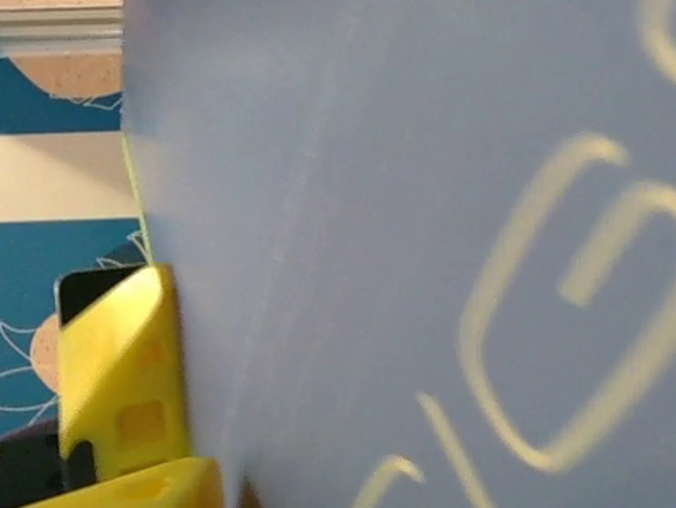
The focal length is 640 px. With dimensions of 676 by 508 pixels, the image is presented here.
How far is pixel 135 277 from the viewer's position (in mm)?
138

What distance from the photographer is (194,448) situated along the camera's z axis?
133mm

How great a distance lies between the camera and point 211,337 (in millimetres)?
116

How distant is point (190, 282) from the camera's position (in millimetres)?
127

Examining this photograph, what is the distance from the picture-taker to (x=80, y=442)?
125 mm

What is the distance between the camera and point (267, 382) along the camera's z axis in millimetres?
91

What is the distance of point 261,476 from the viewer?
0.096m

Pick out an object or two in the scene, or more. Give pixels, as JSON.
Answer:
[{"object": "purple cover", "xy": [534, 198]}]
